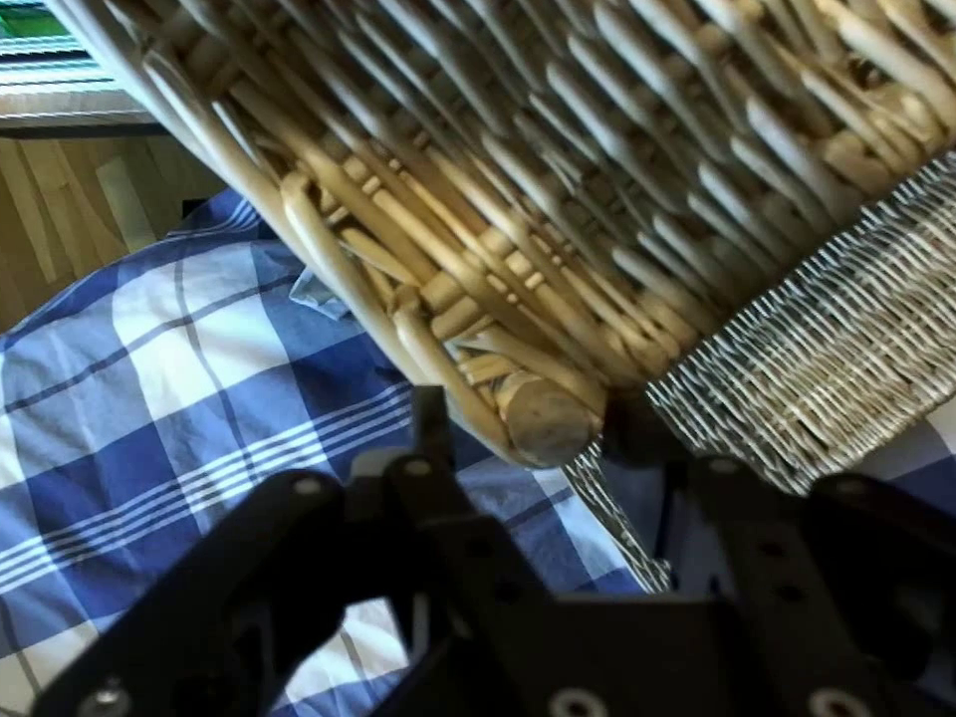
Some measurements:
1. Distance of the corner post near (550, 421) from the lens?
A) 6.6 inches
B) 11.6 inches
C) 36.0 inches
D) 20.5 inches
A)
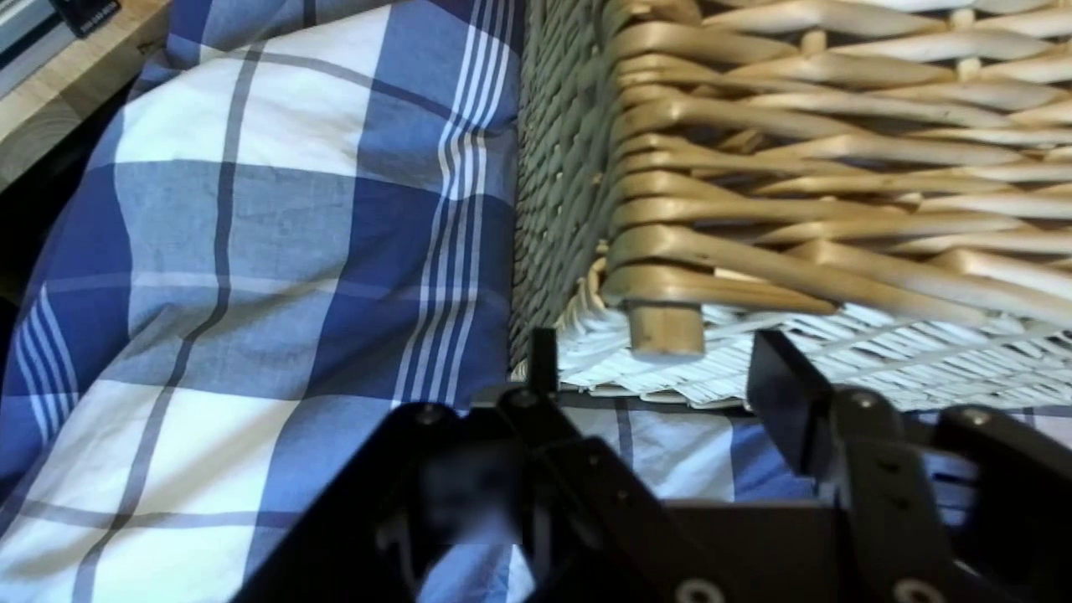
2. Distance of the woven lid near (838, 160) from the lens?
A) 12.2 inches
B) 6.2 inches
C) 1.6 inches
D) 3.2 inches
B)
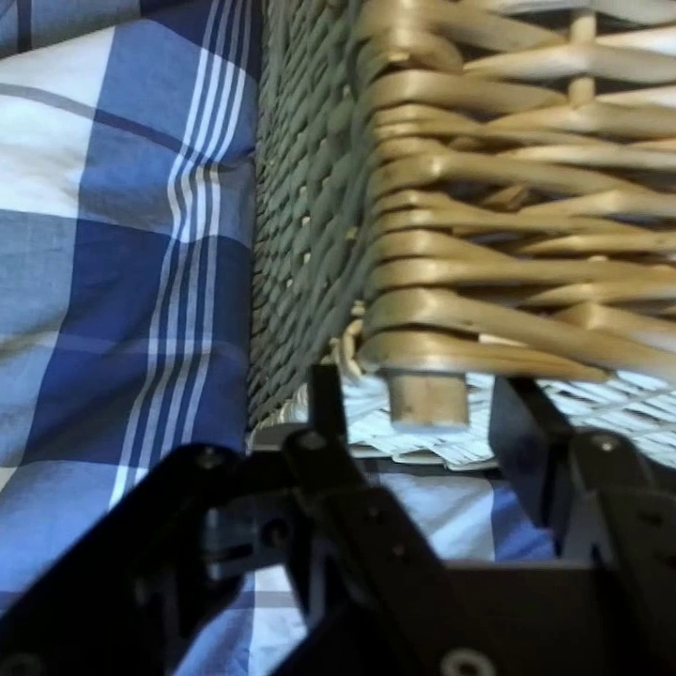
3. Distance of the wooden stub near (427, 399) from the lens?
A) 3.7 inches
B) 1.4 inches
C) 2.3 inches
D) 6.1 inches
D)
